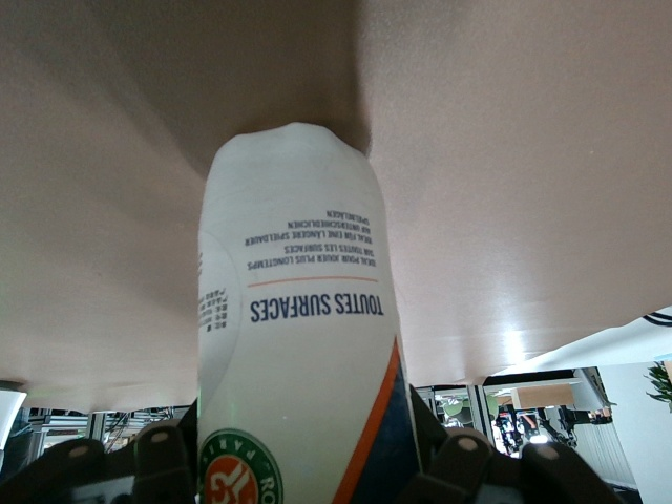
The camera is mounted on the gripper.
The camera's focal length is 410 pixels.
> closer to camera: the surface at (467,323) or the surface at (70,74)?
The surface at (70,74).
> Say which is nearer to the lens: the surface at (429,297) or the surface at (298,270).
The surface at (298,270).
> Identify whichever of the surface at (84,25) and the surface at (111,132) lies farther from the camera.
The surface at (111,132).
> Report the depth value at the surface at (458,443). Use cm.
Approximately 11.1 cm.
